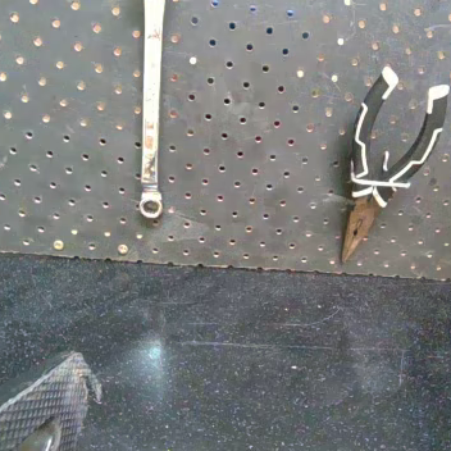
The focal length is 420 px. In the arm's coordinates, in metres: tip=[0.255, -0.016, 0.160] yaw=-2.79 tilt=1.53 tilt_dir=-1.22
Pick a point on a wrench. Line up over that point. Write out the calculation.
Wrench: pixel (151, 92)
Going straight down, the gripper lands: below the image
Gap right in the image ~ -0.106 m
Gap up in the image ~ 0.228 m
Image right, in the arm's axes = (cos(yaw), sin(yaw)) = (cos(-2.79), sin(-2.79)) = (-0.939, -0.344)
Image up, in the arm's axes = (-sin(yaw), cos(yaw)) = (0.344, -0.939)
Move = gap right * image right + gap up * image up = -0.106 * (-0.939, -0.344) + 0.228 * (0.344, -0.939) = (0.178, -0.178) m
New position = tip + move = (0.255, -0.016) + (0.178, -0.178) = (0.433, -0.194) m
Distance to move = sqrt(0.178**2 + (-0.178)**2) = 0.252 m
Lined up before moving (within 0.02 m)? 0.252 >= 0.02, so no
